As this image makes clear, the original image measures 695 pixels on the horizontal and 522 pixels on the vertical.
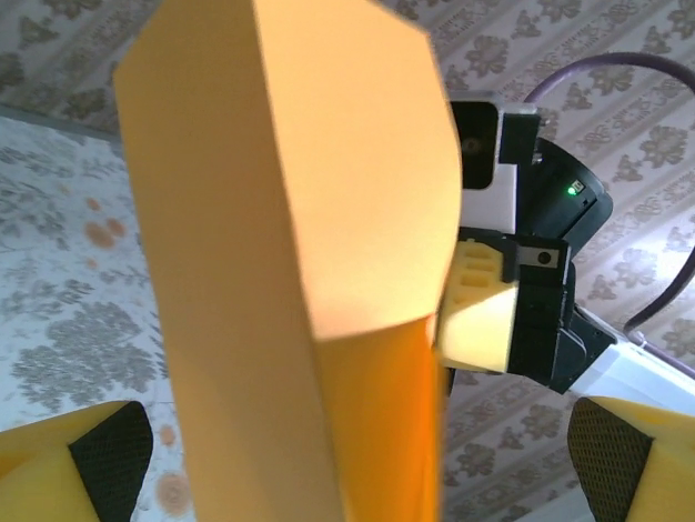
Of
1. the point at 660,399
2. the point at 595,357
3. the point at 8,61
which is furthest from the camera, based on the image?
the point at 8,61

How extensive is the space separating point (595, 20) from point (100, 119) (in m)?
0.780

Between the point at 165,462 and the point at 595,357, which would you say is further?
the point at 165,462

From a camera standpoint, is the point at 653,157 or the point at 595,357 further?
the point at 653,157

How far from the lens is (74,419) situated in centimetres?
8.2

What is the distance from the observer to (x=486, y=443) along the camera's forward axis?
0.760 m

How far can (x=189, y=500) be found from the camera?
39.7 cm

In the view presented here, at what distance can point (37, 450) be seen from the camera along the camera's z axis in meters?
0.070

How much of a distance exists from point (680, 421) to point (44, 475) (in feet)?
0.341

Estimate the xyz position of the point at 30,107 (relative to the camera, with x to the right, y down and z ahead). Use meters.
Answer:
(-0.420, -0.204, 0.569)

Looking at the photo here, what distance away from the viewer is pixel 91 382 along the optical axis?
38.5cm

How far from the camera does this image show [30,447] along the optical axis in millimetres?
71

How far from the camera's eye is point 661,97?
63.9 cm

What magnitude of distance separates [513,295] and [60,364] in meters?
0.382

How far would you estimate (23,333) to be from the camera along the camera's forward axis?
1.174 ft

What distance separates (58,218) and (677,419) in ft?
1.825

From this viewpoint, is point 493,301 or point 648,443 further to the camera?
point 493,301

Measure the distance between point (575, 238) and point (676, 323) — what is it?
0.546 metres

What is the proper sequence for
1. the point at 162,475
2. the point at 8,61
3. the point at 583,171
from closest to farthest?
the point at 583,171 < the point at 162,475 < the point at 8,61

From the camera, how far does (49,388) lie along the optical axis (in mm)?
348

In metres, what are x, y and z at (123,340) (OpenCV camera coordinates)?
(-0.232, 0.082, 0.448)

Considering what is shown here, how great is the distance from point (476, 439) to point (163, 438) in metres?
0.553

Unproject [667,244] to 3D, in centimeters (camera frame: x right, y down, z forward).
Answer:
(51.2, -2.6, 68.0)
